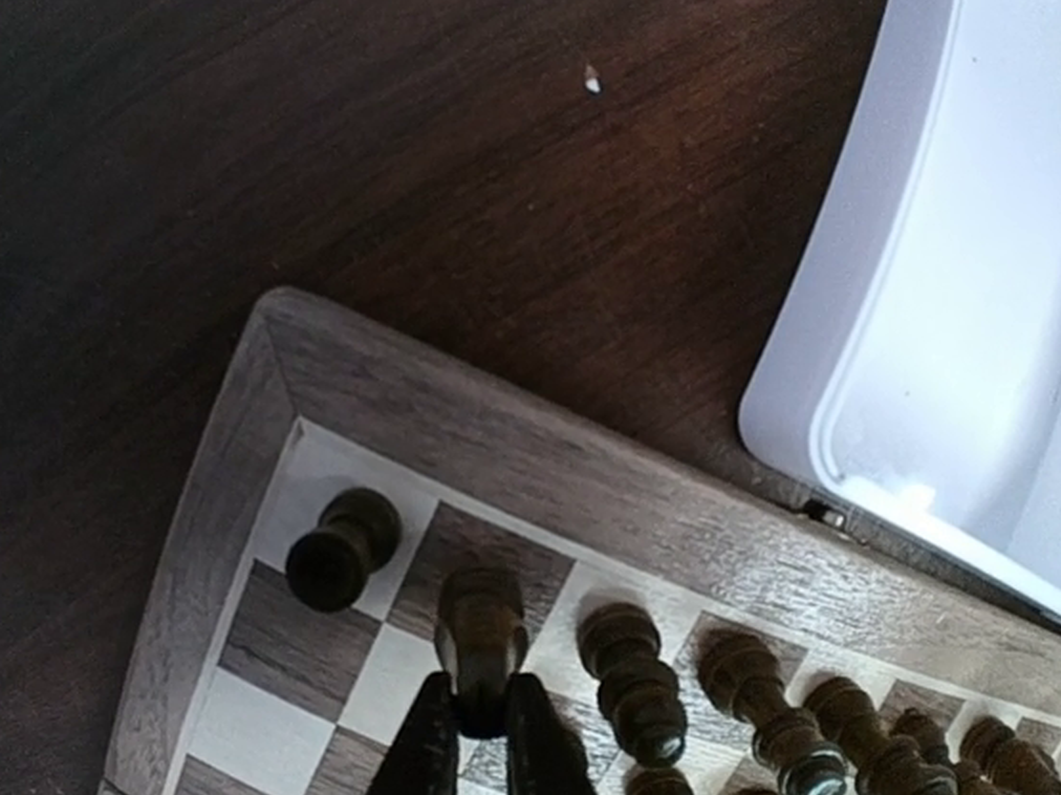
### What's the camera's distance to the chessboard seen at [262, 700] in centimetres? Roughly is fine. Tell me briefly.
Depth: 13 centimetres.

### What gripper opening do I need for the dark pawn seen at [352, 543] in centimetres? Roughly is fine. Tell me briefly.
Around 1 centimetre across.

